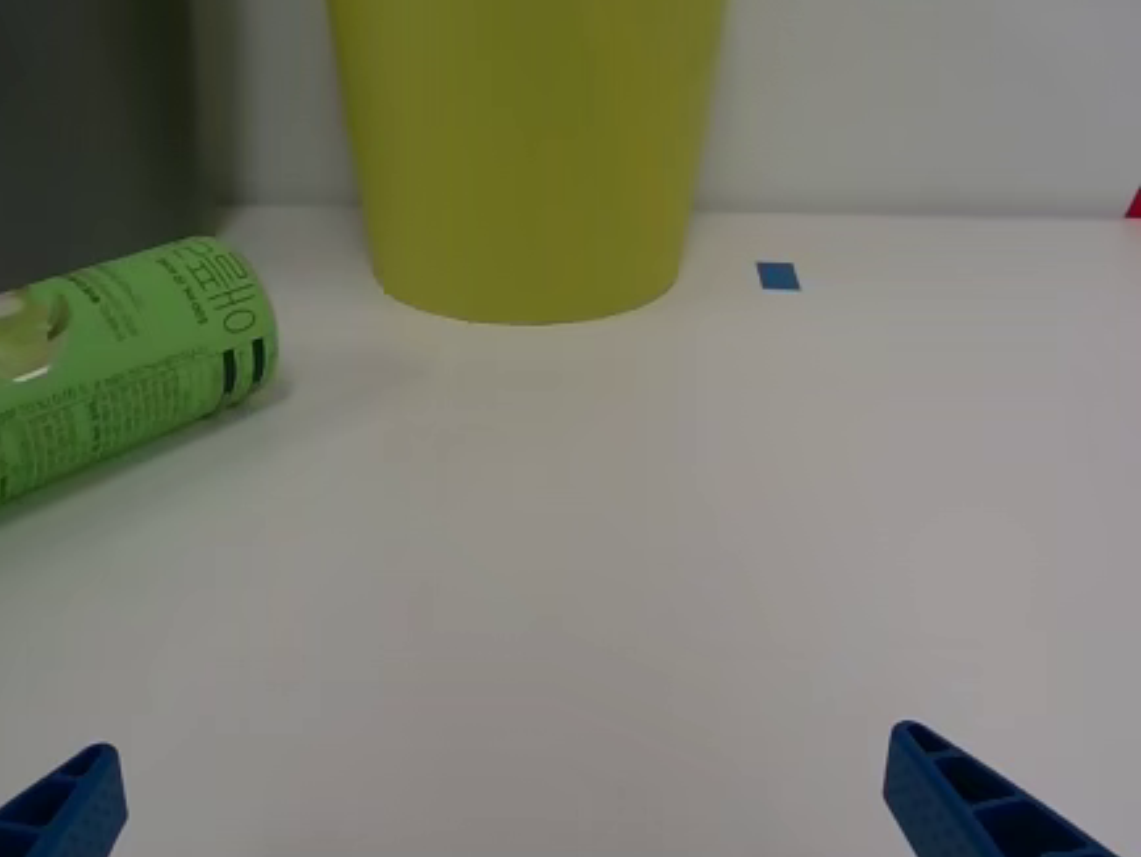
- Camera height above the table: 7.5 inches
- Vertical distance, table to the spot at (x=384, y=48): 4.6 inches
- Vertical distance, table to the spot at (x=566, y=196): 2.4 inches
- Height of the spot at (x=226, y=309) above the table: 1.9 inches
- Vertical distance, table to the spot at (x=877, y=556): 0.0 inches
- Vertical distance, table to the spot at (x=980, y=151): 1.4 inches
